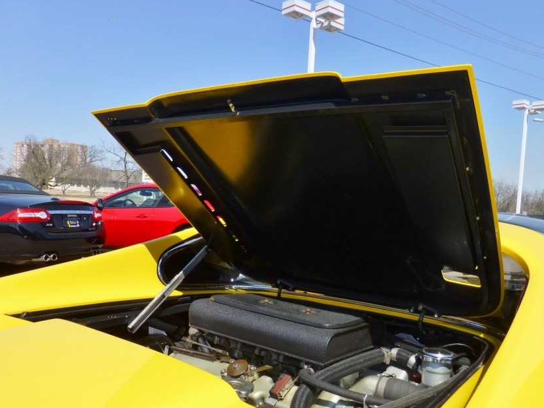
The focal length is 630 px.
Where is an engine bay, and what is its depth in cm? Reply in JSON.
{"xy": [323, 363], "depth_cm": 149.4}
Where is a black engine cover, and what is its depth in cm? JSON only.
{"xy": [283, 326], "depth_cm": 157.1}
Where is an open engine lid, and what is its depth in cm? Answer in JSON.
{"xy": [334, 184], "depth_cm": 152.4}
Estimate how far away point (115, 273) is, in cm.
190.3
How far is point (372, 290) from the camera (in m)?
1.746
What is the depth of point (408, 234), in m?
1.535
